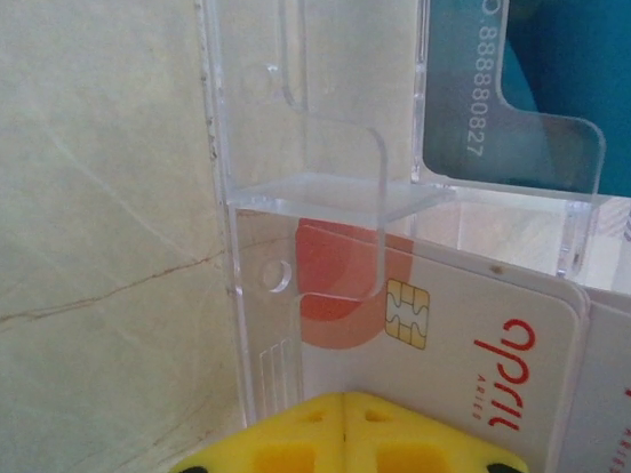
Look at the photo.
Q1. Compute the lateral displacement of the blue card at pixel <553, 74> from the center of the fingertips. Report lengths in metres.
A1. Right 0.031 m.

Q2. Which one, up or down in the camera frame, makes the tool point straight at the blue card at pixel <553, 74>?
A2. Up.

